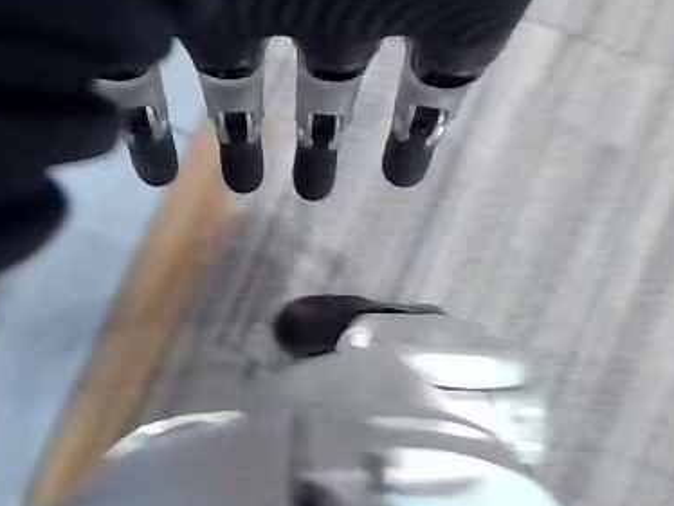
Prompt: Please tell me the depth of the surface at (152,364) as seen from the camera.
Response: 584 millimetres

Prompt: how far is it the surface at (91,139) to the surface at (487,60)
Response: 76 millimetres

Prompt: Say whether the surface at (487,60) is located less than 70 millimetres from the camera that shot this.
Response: Nope

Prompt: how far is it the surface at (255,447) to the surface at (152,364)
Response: 424 millimetres

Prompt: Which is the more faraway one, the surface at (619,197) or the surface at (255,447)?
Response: The surface at (619,197)

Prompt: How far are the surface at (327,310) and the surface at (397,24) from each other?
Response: 452 millimetres

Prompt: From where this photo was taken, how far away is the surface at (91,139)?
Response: 92 millimetres

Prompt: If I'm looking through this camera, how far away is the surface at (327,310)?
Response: 538 millimetres

